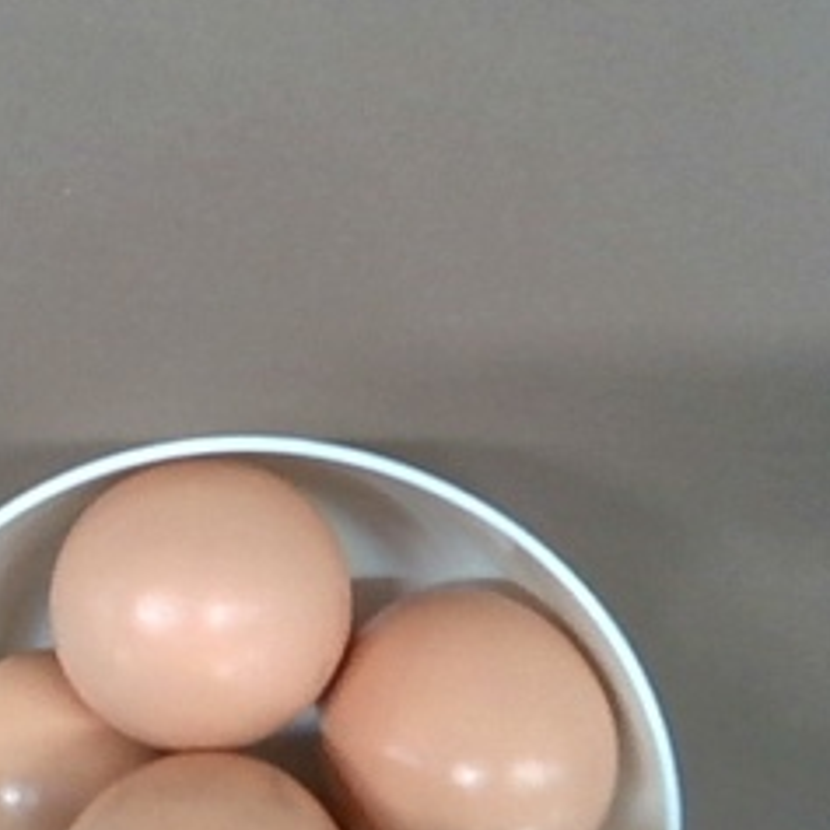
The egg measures 4.1 cm across.
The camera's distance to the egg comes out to 17.6 cm.
